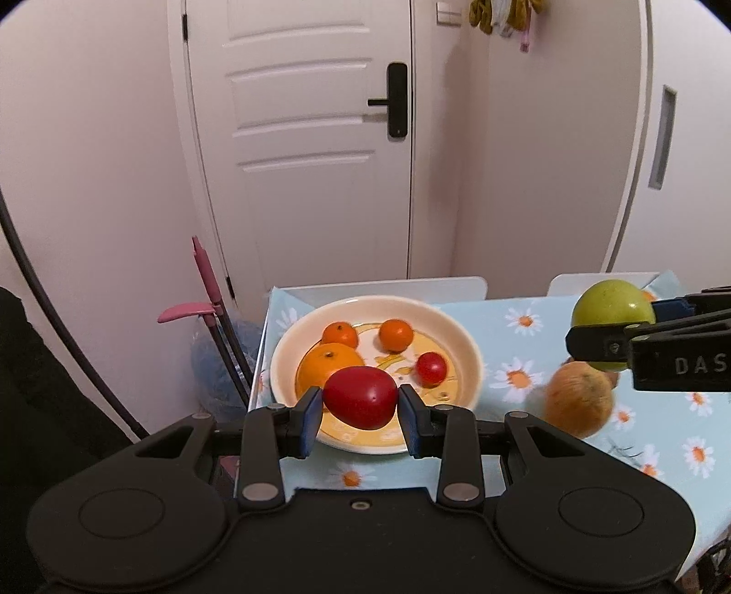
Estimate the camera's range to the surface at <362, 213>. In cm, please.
125.1 centimeters
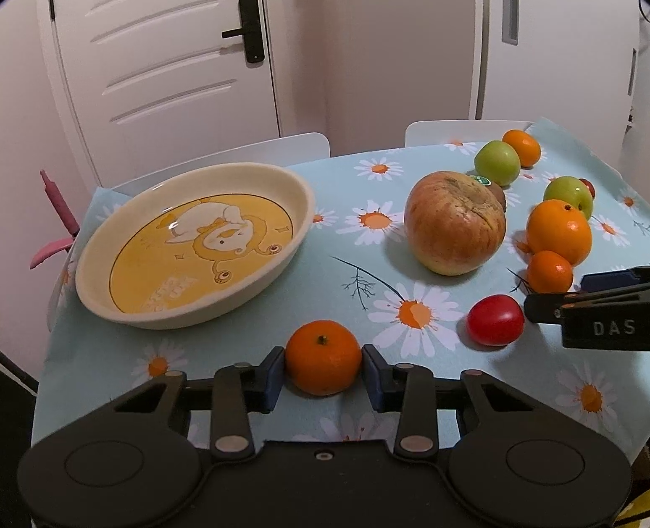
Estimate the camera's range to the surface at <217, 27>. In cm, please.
81.3 centimeters
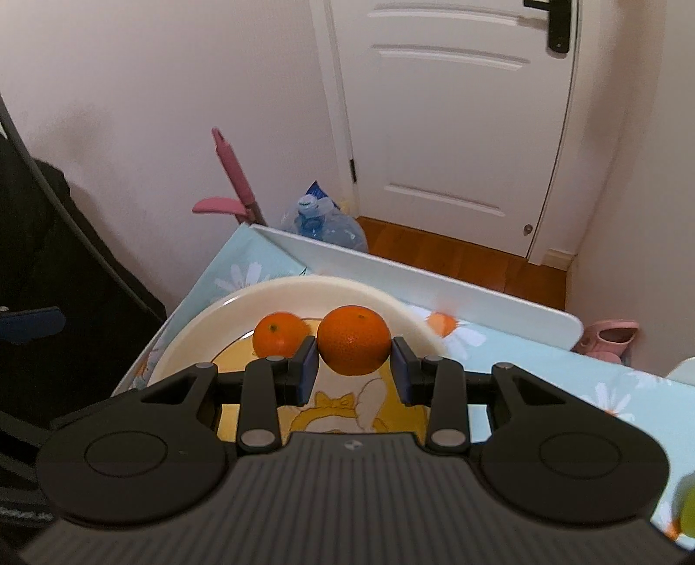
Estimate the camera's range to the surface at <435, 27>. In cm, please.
73.6 centimeters
